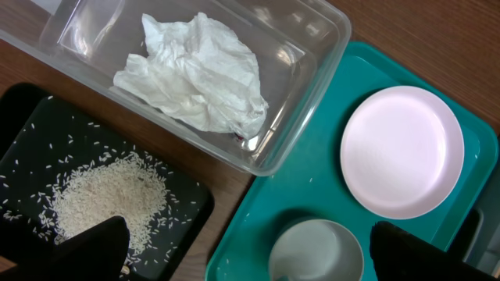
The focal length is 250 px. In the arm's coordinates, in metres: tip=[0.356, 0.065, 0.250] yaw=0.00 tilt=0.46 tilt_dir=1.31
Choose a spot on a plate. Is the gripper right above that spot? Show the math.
Plate: pixel (401, 147)
Where the gripper would land: (227, 163)
Error right in the picture ≈ 0.257 m
Error up in the picture ≈ 0.022 m
Picture right, in the arm's axes = (cos(yaw), sin(yaw)) = (cos(0.00), sin(0.00)) = (1.000, 0.000)
Picture up, in the arm's axes = (-sin(yaw), cos(yaw)) = (0.000, 1.000)
Move = error right × picture right + error up × picture up = 0.257 × (1.000, 0.000) + 0.022 × (0.000, 1.000) = (0.257, 0.022) m
Goal = tip + move = (0.356, 0.065) + (0.257, 0.022) = (0.613, 0.087) m
Distance to move = √(0.257² + 0.022²) = 0.258 m
Lined up (within 0.02 m)? 0.258 ≥ 0.02, so no
